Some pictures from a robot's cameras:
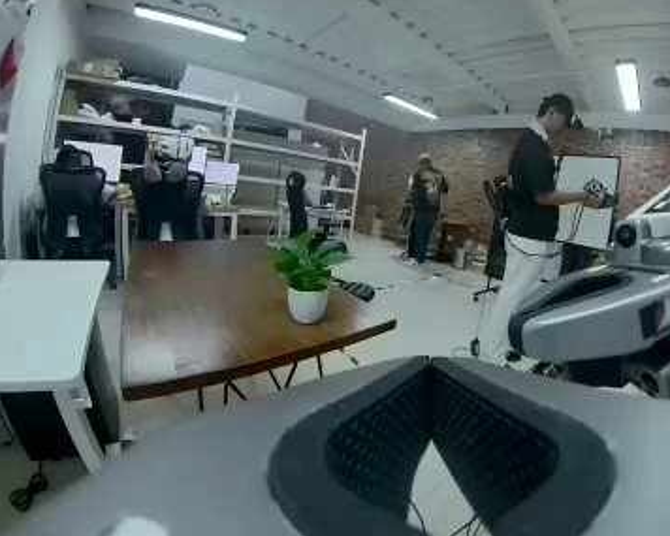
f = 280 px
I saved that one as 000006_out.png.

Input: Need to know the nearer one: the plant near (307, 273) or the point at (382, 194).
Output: the plant near (307, 273)
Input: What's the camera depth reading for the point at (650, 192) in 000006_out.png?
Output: 2.06 metres
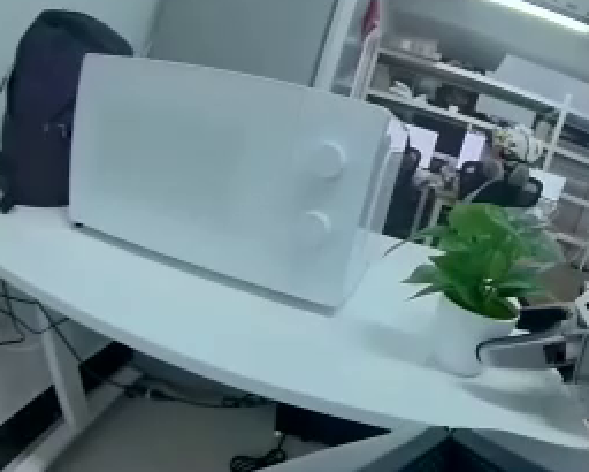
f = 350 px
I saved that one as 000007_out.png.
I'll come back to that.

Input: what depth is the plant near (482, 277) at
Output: 0.31 metres
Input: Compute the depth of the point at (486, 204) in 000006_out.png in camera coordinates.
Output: 4.12 metres
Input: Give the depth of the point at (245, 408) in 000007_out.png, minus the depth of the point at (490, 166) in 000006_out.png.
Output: -2.65 metres
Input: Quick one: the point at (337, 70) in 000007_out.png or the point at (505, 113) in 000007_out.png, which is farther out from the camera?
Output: the point at (505, 113) in 000007_out.png
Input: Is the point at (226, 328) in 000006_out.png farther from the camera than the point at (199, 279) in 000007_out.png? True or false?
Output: true
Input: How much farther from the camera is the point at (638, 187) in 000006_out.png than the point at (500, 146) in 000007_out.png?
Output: 0.55 metres
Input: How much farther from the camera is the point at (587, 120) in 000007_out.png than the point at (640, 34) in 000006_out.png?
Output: 1.46 metres
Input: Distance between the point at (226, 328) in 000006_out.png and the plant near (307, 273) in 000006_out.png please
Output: 0.22 metres
